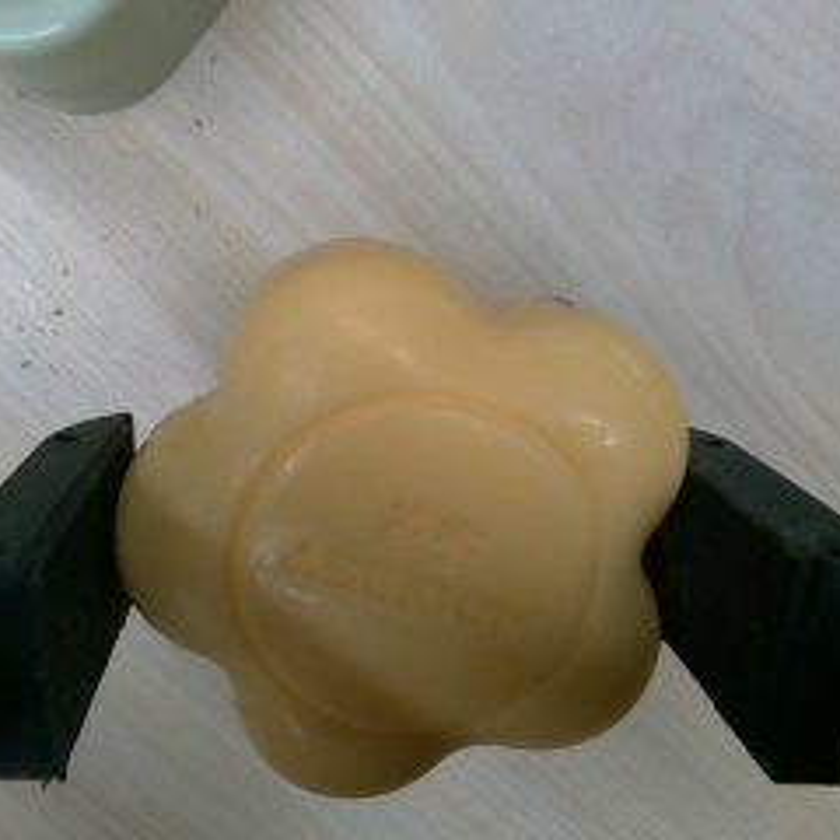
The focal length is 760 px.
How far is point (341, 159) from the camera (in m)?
0.135
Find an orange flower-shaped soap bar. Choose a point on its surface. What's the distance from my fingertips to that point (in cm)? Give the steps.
Where the fingertips would meet: at (373, 463), depth ~ 11.2 cm
Orange flower-shaped soap bar: at (407, 526), depth ~ 7.3 cm
Ahead = object depth - fingertip depth = 7.3 - 11.2 = -3.9 cm
Right of the fingertips ~ 0.0 cm
Down from the fingertips ~ 0.4 cm
Straight-line distance = sqrt(ahead**2 + right**2 + down**2) = sqrt((-3.9)**2 + 0.0**2 + 0.4**2) = 3.9 cm
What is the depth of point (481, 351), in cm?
7.5
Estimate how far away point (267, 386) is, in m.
0.074
